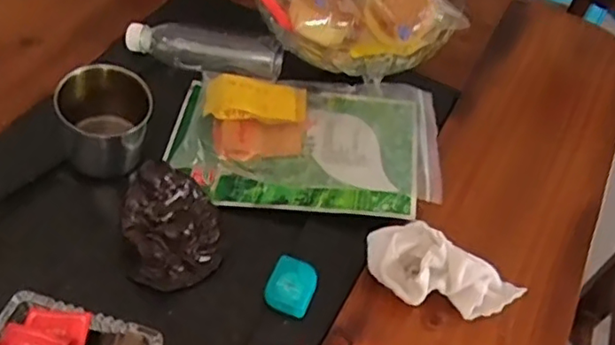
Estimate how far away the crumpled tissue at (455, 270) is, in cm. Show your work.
Opposite edges: (373, 231), (496, 313)
Actual span ≈ 13.1 cm
Span in pixels = sqrt((496 - 373)^2 + (313 - 231)^2) = 148 px
Focal length ≈ 610 px
Depth = focal length * actual span / span in pixels = 610 * 13.1 / 148 = 54.0 cm
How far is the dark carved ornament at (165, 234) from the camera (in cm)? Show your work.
Opposite edges: (165, 163), (165, 292)
Actual span ≈ 11.4 cm
Span in pixels = 292 - 163 = 129 px
Depth = focal length * actual span / span in pixels = 610 * 11.4 / 129 = 53.9 cm
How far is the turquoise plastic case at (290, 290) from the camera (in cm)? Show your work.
Opposite edges: (302, 260), (280, 312)
Actual span ≈ 5.0 cm
Span in pixels = sqrt((302 - 280)^2 + (312 - 260)^2) = 56 px
Depth = focal length * actual span / span in pixels = 610 * 5.0 / 56 = 54.5 cm
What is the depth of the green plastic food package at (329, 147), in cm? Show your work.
Opposite edges: (169, 136), (439, 154)
Actual span ≈ 28.4 cm
Span in pixels = sqrt((439 - 169)^2 + (154 - 136)^2) = 271 px
Depth = focal length * actual span / span in pixels = 610 * 28.4 / 271 = 63.9 cm
